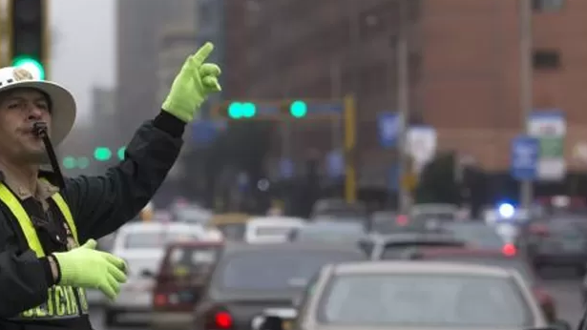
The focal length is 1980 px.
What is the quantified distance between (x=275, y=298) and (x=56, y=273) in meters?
11.3

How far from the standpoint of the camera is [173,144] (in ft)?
19.6

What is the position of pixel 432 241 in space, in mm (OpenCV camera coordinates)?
(1730, 954, 24635)

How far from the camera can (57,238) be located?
5.53 meters

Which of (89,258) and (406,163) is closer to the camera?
(89,258)

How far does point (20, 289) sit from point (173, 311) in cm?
1813

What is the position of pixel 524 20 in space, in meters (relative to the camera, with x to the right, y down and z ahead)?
(7.99, -5.00, 68.70)

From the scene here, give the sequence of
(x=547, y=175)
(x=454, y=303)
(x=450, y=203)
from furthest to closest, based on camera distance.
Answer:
(x=450, y=203), (x=547, y=175), (x=454, y=303)

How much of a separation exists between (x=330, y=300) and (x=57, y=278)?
22.2 ft

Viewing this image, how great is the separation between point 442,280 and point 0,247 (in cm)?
697

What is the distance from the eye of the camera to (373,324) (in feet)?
37.7

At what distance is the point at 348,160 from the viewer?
5974cm

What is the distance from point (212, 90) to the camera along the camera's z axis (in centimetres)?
606

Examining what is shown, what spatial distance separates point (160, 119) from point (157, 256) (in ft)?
82.8

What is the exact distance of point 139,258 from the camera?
101 ft

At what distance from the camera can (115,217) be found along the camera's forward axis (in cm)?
598

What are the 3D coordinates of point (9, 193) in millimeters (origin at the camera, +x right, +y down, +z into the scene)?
(-795, 79, 5523)

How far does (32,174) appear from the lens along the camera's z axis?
18.6ft

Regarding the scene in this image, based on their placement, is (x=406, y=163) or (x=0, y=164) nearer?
(x=0, y=164)

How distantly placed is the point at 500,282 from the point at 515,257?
903 centimetres

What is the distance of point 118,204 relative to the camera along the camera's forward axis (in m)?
5.97

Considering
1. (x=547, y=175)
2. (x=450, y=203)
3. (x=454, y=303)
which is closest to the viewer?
(x=454, y=303)
